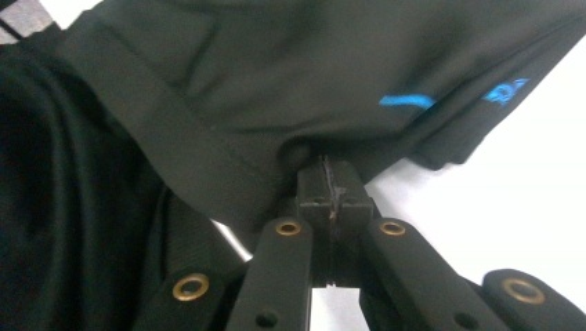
Prompt: Work out how far the garment near 277,83 is from the camera's viewpoint.
[1] 10 cm
[2] 20 cm
Response: 1

Prompt: Work out how far the spot at pixel 296,33 is from the camera's viewpoint.
[1] 2 cm
[2] 4 cm
[3] 7 cm
[4] 11 cm
Response: 4

Prompt: Work out how far the spot at pixel 259,124 is from the camera's viewpoint.
[1] 21 cm
[2] 10 cm
Response: 2

Prompt: Work out how far the spot at pixel 114,280 is from the camera's viewpoint.
[1] 24 cm
[2] 17 cm
Response: 2

Prompt: Work out how far the spot at pixel 137,297 is from the camera's viewpoint.
[1] 18 cm
[2] 52 cm
[3] 89 cm
[4] 30 cm
Response: 1

Prompt: Work out how far the spot at pixel 357,106 is from the camera's viewpoint.
[1] 10 cm
[2] 100 cm
[3] 21 cm
[4] 46 cm
Response: 1

Prompt: Quick one: depth of the spot at pixel 86,311?
[1] 33 cm
[2] 16 cm
[3] 8 cm
Response: 2

